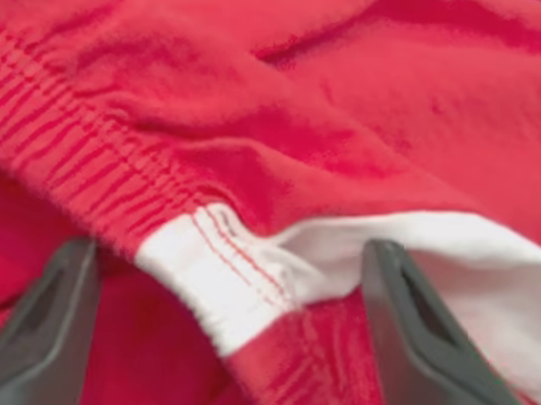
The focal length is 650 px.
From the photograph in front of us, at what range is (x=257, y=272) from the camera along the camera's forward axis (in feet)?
0.335

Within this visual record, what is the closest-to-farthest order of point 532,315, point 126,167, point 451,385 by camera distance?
point 451,385
point 126,167
point 532,315

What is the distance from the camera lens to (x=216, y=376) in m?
0.109

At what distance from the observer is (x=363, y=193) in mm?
115

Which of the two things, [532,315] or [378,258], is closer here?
[378,258]

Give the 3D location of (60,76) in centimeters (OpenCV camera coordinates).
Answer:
(-3.4, -2.0, 10.3)

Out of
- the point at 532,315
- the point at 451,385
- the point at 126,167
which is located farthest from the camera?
the point at 532,315

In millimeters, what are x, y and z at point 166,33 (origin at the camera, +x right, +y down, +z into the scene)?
(-18, -29, 112)

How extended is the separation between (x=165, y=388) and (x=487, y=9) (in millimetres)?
140

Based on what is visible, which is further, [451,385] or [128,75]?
[128,75]

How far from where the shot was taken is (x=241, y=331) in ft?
0.316

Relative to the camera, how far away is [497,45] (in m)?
0.190

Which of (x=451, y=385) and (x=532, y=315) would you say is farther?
(x=532, y=315)

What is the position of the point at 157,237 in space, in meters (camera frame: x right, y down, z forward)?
(-0.017, 0.005, 0.099)

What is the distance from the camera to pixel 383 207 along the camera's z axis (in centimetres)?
11.4

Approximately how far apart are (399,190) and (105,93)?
5.4cm

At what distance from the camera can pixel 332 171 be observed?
0.122m

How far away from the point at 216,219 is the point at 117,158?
0.060 feet

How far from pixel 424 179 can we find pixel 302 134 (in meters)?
0.025

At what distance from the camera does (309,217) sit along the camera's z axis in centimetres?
11.0

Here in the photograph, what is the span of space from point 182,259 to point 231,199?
0.048 ft

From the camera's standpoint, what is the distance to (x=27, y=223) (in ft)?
0.372

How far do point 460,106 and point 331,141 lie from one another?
0.192 ft
